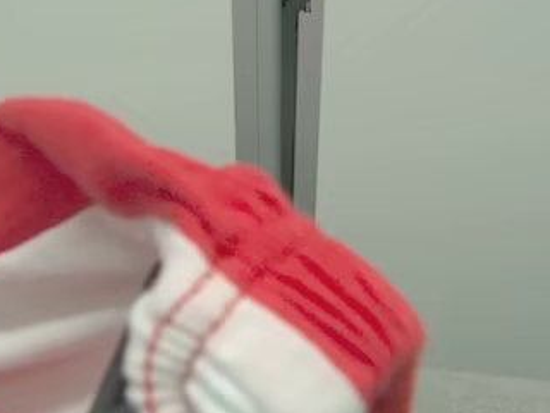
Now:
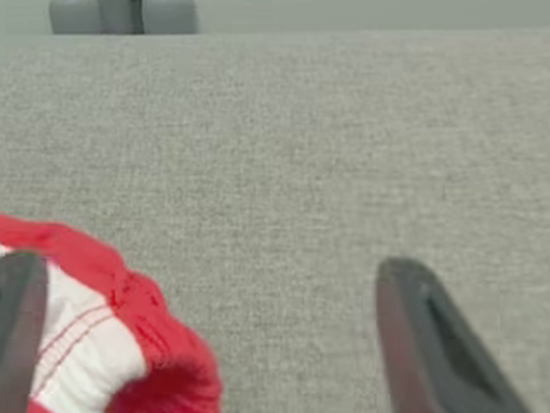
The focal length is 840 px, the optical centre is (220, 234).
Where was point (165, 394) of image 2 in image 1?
out of view
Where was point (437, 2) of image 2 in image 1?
out of view
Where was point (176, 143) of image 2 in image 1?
out of view
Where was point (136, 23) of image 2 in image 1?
hidden
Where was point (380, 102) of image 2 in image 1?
out of view
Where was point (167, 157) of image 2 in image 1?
out of view
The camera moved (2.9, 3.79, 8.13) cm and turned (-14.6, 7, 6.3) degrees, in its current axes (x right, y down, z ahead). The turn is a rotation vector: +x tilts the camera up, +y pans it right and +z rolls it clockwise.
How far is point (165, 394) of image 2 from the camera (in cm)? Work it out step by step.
Same point in image 1: out of view, so can't triangulate
Depth ≈ 17.5 cm
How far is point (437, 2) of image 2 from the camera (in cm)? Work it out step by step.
Same point in image 1: out of view, so can't triangulate
Depth ≈ 60.8 cm
